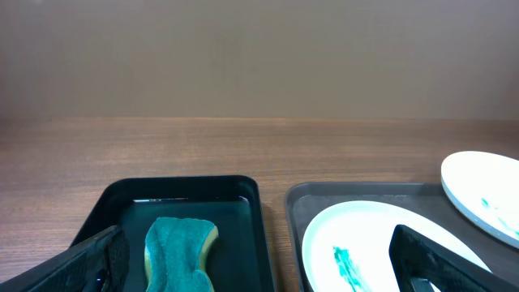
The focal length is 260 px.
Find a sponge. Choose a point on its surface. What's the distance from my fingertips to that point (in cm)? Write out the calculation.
Where the fingertips would meet: pixel (256, 240), depth ~ 9.5 cm
Sponge: pixel (180, 253), depth ~ 25.2 cm
Forward = object depth - fingertip depth = 25.2 - 9.5 = 15.7 cm
Right of the fingertips ~ -7.5 cm
Down from the fingertips ~ 6.9 cm
Total distance = sqrt(forward**2 + right**2 + down**2) = sqrt(15.7**2 + (-7.5)**2 + 6.9**2) = 18.7 cm
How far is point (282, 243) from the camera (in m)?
0.30
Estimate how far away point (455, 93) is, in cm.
63.3
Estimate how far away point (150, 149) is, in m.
0.48
